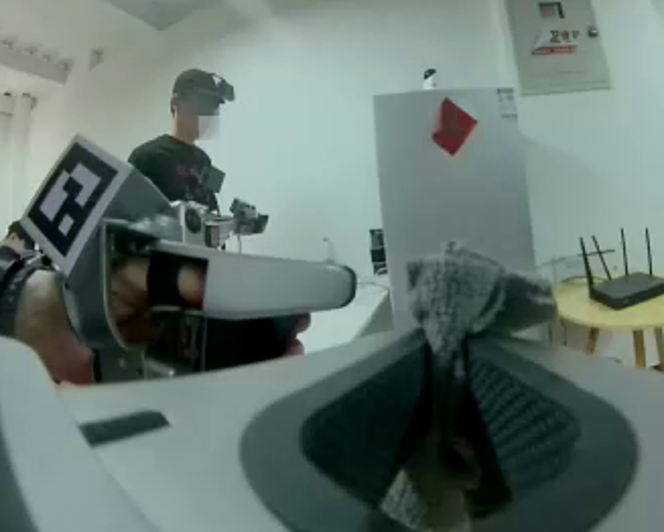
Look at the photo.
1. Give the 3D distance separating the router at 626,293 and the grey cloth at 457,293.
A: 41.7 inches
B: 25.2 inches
A
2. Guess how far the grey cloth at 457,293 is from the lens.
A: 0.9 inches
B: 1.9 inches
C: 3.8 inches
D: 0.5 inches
C
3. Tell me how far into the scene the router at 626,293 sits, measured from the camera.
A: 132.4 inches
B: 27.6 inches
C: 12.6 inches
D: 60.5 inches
B
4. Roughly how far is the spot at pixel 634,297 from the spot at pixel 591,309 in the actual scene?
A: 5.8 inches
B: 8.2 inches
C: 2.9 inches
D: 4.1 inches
A
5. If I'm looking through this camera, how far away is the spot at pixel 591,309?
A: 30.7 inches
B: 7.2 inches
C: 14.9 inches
A
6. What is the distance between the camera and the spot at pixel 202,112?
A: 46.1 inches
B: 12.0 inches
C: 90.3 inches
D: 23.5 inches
A
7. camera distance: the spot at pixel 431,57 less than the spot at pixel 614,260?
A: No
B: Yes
A
